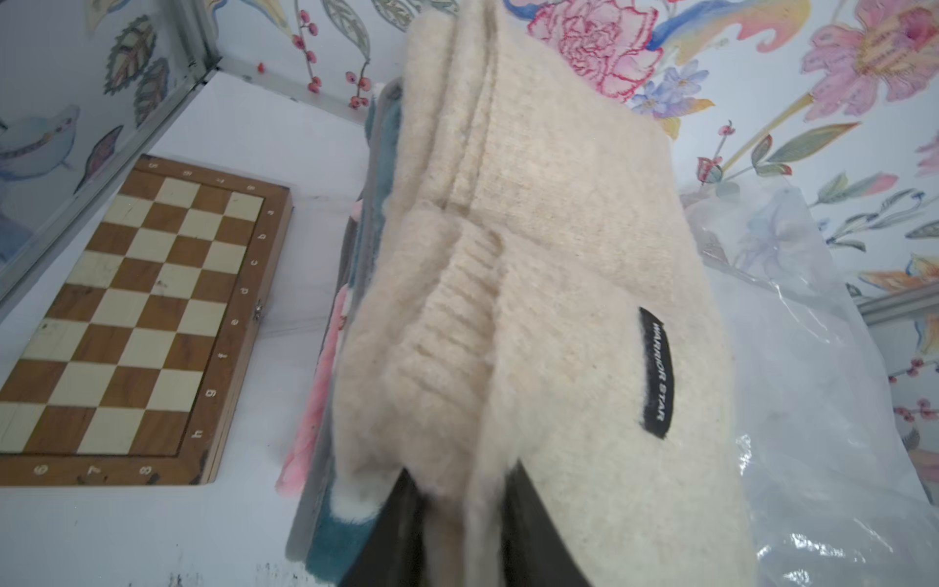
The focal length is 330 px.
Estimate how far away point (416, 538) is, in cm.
7.4
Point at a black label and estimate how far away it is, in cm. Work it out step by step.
Location: (655, 373)
Endpoints: (655, 316), (659, 438)
Size in pixels = √((659 − 655)² + (438 − 316)²) = 122 px
True size ≈ 5.4 cm
Depth = focal length × true size ÷ size in pixels = 330 × 5.4 ÷ 122 = 14.6 cm
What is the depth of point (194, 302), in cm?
25.7
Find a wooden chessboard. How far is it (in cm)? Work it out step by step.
Location: (127, 315)
Endpoints: (92, 484), (184, 164)
Size in pixels = √((184 − 92)² + (484 − 164)²) = 333 px
True size ≈ 23.7 cm
Depth = focal length × true size ÷ size in pixels = 330 × 23.7 ÷ 333 = 23.5 cm
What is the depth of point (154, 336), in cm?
23.9
